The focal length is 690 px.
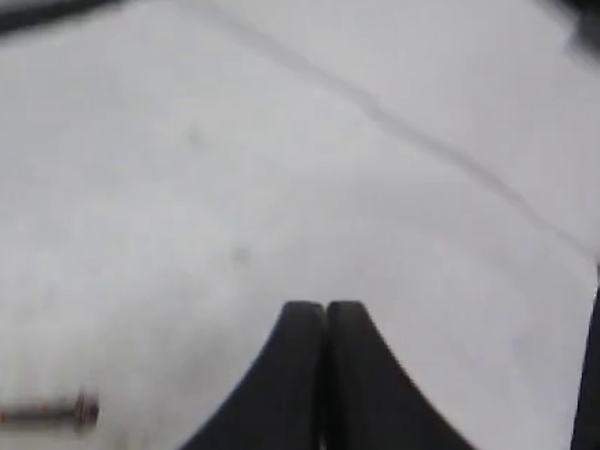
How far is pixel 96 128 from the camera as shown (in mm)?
505

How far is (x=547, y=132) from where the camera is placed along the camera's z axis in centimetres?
66.2

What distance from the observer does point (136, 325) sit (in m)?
0.410

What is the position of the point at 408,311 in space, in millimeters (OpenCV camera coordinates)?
(80, 64, 519)

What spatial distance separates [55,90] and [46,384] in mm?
241

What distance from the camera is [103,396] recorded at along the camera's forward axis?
37.2 cm

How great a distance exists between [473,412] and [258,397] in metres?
0.429

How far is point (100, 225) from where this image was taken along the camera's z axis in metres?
0.447

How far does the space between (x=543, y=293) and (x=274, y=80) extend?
0.310 meters

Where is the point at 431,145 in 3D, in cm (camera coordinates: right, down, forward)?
(13.3, -8.1, 69.7)

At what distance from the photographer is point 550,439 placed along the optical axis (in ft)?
1.641

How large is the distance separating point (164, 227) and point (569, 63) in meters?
0.397

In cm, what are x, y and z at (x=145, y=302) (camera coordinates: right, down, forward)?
(-9.3, 4.6, 42.3)

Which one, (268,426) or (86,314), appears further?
(86,314)

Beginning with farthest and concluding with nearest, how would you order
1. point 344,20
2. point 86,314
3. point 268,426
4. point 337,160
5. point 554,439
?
point 344,20 > point 337,160 > point 554,439 > point 86,314 > point 268,426

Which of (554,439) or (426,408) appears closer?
(426,408)

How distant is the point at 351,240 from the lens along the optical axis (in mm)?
544

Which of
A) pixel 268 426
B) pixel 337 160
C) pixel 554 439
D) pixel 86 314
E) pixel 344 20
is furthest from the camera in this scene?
pixel 344 20

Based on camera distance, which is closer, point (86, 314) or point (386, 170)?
point (86, 314)

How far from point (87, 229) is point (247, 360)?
0.425ft

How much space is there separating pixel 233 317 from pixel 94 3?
0.338 m

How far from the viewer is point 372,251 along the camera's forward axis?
54.6cm

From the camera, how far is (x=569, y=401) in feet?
1.758
